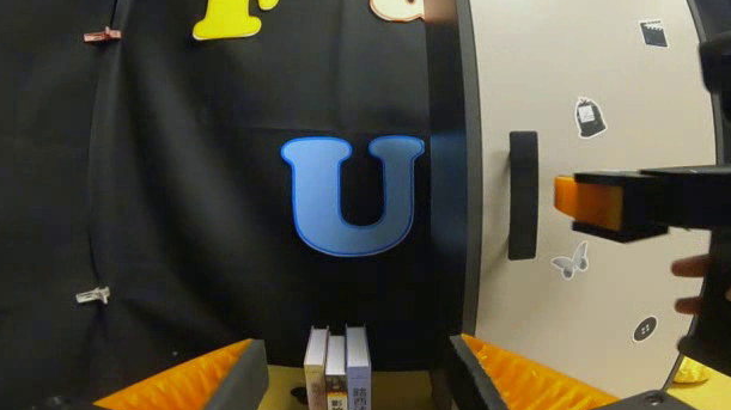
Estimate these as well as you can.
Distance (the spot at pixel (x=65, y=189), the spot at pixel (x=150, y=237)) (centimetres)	24.3
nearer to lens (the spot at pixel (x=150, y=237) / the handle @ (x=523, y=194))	handle @ (x=523, y=194)
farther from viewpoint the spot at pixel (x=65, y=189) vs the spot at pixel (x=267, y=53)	spot at pixel (x=267, y=53)
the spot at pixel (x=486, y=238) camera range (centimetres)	39.3
